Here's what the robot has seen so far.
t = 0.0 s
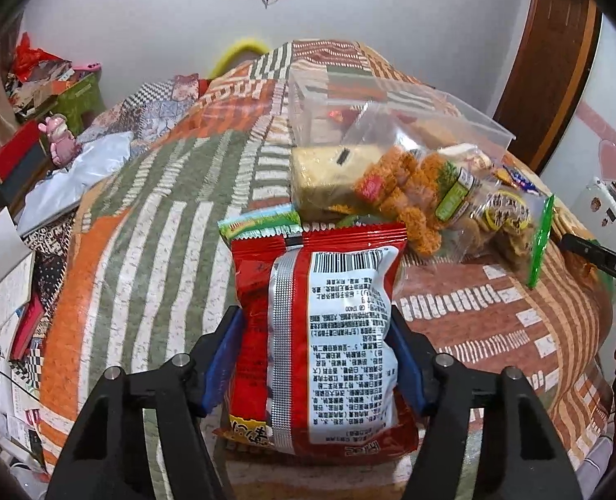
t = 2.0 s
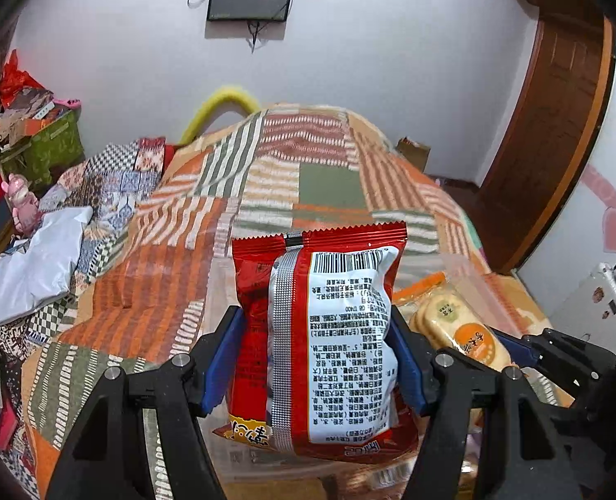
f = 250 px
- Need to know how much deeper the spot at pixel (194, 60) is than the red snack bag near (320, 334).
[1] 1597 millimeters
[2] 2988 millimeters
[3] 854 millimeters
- [3]
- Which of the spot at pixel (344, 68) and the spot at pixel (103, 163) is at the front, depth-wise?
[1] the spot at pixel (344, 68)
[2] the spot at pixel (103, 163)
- [2]
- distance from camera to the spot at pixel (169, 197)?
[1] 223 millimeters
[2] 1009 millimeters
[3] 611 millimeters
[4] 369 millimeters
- [4]
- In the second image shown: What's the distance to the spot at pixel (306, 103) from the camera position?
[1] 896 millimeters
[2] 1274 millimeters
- [2]
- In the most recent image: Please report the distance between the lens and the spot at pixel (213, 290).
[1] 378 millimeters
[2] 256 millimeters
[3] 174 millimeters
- [2]
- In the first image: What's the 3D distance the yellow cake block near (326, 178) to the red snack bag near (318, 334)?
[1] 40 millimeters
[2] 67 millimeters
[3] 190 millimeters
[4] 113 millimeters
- [4]
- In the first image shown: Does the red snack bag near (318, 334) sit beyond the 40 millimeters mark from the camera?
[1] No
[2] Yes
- [2]
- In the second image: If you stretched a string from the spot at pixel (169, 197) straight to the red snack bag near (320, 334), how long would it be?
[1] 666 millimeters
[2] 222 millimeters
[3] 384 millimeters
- [3]
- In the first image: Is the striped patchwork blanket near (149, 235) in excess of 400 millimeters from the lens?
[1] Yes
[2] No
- [2]
